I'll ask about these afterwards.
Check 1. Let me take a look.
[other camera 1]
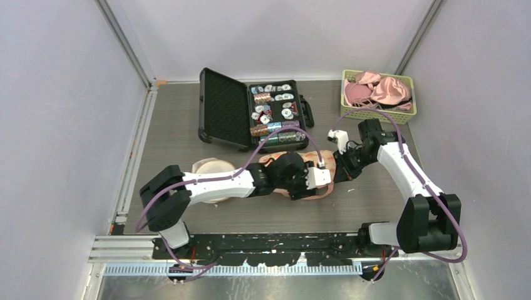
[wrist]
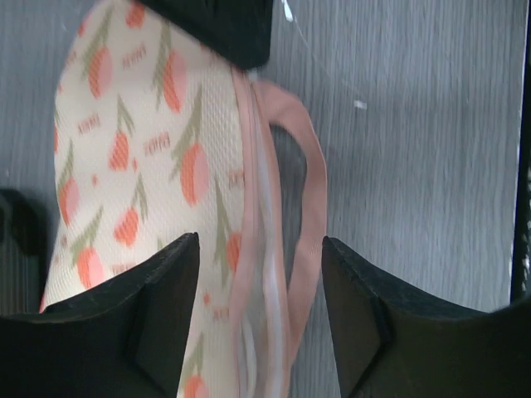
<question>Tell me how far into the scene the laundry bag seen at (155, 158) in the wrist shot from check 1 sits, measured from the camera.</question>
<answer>Approximately 19.1cm.</answer>
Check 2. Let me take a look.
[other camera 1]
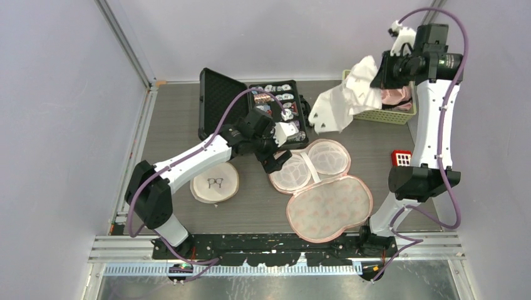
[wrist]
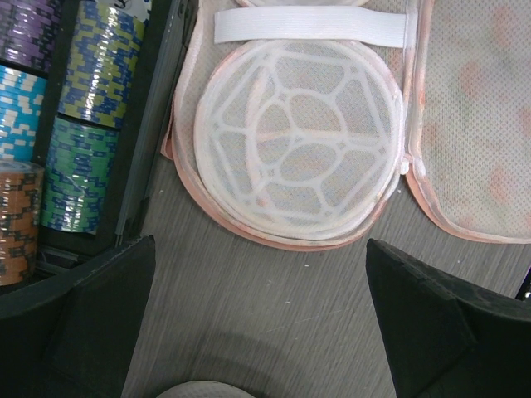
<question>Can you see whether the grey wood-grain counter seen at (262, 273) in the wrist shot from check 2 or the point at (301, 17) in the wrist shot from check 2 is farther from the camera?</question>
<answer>It would be the grey wood-grain counter seen at (262, 273) in the wrist shot from check 2.</answer>
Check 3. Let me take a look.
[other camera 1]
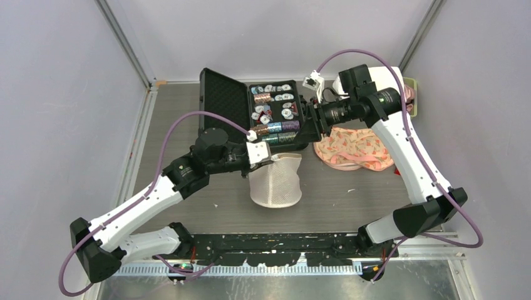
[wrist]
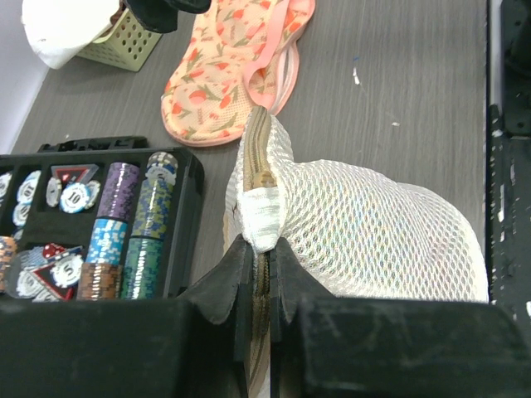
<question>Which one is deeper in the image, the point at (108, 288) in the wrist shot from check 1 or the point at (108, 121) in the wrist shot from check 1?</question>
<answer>My answer is the point at (108, 121) in the wrist shot from check 1.</answer>
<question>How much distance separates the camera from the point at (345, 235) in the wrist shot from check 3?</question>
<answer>Around 16.5cm.</answer>
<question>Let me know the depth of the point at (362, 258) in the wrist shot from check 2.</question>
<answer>29.2cm from the camera.</answer>
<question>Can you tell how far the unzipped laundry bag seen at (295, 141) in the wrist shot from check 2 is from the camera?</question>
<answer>Estimated at 27.7cm.</answer>
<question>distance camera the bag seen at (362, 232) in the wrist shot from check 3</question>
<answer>That's 16.9cm.</answer>
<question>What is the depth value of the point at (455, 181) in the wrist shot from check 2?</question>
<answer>Estimated at 27.6cm.</answer>
